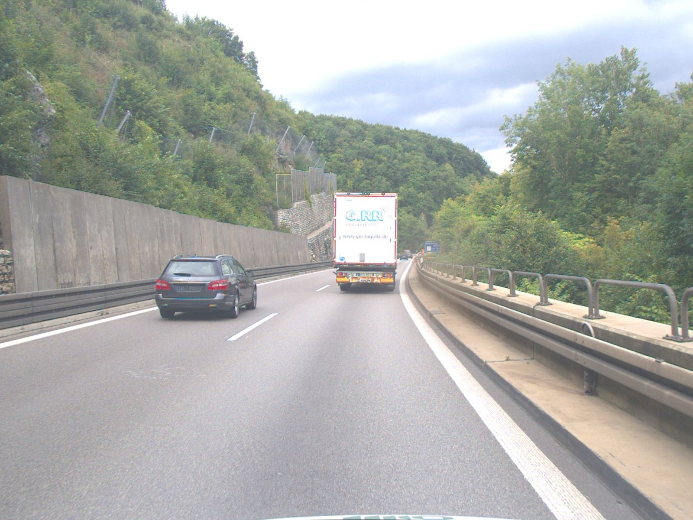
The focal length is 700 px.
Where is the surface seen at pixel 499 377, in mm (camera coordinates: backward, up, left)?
(-8777, -1404, -1930)

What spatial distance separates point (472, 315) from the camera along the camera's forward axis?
49.9 feet

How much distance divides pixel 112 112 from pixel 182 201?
14071 mm

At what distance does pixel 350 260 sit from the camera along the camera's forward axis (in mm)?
27412

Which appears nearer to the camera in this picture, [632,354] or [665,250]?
[632,354]

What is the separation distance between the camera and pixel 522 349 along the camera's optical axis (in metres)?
10.3

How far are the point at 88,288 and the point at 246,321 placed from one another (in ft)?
13.9

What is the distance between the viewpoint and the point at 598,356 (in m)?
6.63

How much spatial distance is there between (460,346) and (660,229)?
10505 mm

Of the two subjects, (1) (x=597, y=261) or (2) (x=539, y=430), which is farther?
(1) (x=597, y=261)

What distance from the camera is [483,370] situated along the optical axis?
31.6 feet

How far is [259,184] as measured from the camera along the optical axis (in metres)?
62.3

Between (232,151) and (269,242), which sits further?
(232,151)

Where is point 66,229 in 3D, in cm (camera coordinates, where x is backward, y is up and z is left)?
(-1789, 74, 710)

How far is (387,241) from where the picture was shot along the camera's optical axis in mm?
27242

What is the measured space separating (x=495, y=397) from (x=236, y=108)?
66727 millimetres

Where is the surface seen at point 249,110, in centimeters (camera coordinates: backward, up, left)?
(-7182, 1457, 991)

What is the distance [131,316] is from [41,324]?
2.92 m

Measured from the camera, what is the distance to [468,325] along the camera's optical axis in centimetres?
1433

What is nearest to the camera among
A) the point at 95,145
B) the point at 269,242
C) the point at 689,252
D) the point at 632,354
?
the point at 632,354

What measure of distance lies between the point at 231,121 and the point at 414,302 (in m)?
49.6

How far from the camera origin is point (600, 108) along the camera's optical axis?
59.0m

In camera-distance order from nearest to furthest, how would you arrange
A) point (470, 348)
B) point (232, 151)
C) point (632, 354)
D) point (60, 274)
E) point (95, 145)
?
point (632, 354)
point (470, 348)
point (60, 274)
point (95, 145)
point (232, 151)
